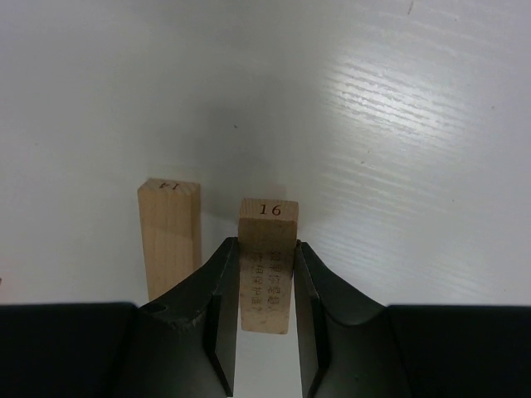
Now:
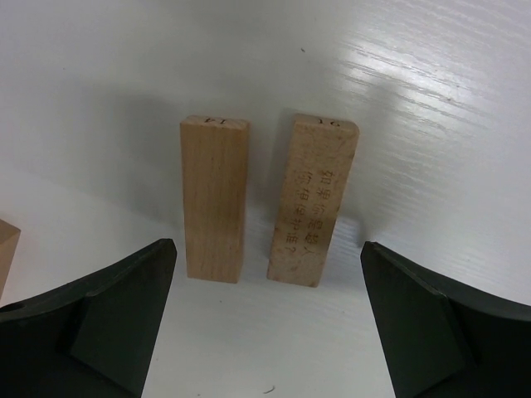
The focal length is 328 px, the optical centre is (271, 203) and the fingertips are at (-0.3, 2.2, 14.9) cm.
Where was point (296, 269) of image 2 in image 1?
[265, 322]
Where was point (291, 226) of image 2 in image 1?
[253, 292]
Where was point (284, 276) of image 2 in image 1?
[257, 328]
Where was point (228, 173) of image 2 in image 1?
[183, 234]
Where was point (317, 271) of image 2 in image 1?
[284, 323]
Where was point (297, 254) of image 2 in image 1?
[263, 312]
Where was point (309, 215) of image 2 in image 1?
[267, 283]
